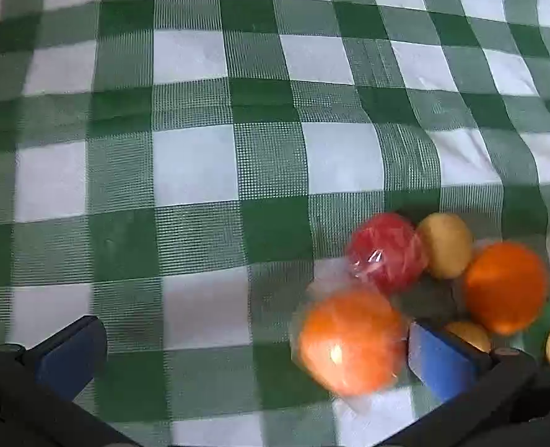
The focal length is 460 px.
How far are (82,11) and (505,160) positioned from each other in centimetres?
22.2

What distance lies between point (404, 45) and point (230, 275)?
0.15m

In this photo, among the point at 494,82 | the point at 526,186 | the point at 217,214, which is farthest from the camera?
the point at 494,82

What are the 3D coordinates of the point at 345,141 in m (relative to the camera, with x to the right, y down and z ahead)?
(0.030, -0.034, 0.192)

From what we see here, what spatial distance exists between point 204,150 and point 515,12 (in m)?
0.22

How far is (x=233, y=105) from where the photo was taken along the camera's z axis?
19.0 centimetres

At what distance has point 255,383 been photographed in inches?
6.33

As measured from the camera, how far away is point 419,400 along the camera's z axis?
6.56 inches

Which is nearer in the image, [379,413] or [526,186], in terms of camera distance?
[379,413]

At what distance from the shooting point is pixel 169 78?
19.1 centimetres

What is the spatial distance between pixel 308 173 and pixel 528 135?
5.02 inches

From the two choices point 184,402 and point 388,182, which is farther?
point 388,182

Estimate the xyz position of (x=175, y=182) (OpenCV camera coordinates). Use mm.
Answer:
(-39, -16, 178)

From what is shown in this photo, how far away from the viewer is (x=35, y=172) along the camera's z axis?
0.560 ft

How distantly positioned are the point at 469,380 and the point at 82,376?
0.10 m

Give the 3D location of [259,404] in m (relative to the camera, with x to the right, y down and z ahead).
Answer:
(-0.005, 0.066, 0.158)

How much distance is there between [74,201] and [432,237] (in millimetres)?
142

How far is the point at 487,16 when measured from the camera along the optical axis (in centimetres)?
24.4

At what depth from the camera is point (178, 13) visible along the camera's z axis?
20.4 cm

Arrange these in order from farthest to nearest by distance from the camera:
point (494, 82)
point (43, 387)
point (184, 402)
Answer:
point (494, 82) > point (184, 402) > point (43, 387)

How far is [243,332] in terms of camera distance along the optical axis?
0.544 feet

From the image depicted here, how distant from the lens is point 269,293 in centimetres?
17.2
